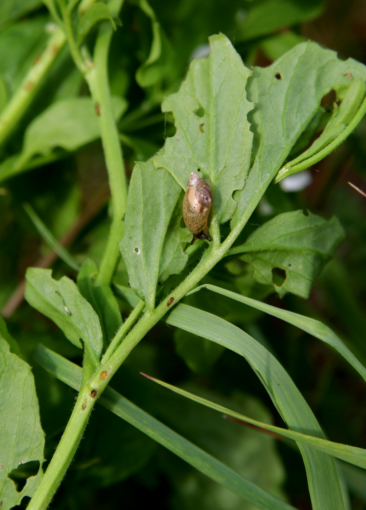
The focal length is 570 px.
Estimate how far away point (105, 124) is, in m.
0.137
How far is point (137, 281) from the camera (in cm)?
11.2
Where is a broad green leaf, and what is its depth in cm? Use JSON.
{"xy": [211, 125], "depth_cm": 11.5}
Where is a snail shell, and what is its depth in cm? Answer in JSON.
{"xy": [197, 207], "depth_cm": 11.1}
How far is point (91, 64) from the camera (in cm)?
14.4
